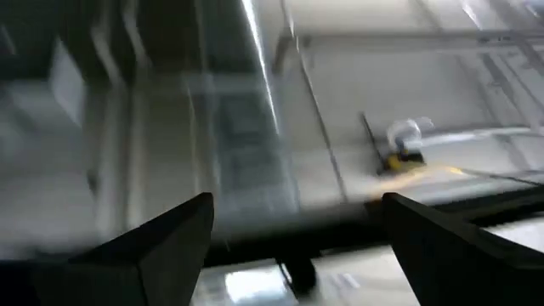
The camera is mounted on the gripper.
What's the camera's distance to point [473, 233] (cm)? Number only.
7.1
Tell me if point [250, 55] is farther away than point [287, 167].
Yes.
Of point [114, 251] and point [272, 132], which is a longer way from the camera?
point [272, 132]
Determine whether point [350, 280] is positioned at a distance of less than 80 cm from the camera.
Yes.
Where along the depth axis is point [13, 164], counting from the camera (cm)? Number only.
31.2
how far is it point [272, 132] to point [287, 167]
[cm] Number only.
5.6
